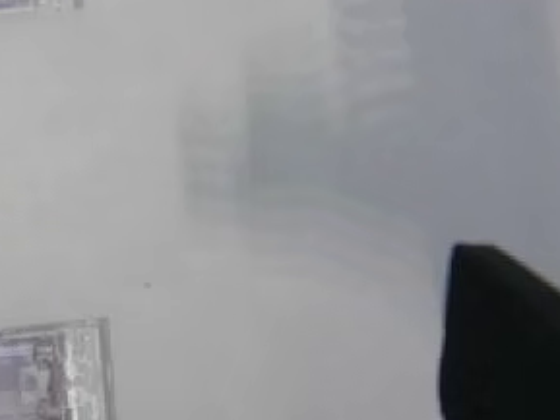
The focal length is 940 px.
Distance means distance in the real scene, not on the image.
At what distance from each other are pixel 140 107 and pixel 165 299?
0.223 ft

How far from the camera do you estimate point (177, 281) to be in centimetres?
33.4

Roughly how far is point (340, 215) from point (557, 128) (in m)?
0.081

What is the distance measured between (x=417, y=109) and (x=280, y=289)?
79 millimetres

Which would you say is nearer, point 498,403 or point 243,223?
point 498,403

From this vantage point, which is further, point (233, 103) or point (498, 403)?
point (233, 103)

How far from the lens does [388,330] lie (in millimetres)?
344

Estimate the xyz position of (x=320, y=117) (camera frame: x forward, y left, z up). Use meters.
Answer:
(0.332, -0.014, 0.033)

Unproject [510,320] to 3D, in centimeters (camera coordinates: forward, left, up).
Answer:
(10.4, -2.4, -1.1)

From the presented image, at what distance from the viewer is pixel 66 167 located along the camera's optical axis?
12.83 inches

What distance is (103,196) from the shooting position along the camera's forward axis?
1.077 feet

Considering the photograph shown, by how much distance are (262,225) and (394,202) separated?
0.047 metres

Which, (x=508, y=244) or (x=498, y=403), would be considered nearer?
(x=498, y=403)

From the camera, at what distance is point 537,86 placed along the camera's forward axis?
0.338m

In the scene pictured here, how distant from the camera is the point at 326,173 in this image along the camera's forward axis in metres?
0.335

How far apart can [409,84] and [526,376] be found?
0.241 meters

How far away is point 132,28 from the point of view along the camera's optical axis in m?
0.322

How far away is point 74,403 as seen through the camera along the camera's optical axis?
33.6 cm

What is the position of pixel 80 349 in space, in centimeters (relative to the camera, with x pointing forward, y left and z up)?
(33.4, 7.0, -4.9)

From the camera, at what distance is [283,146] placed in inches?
13.08

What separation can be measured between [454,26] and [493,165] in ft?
0.166
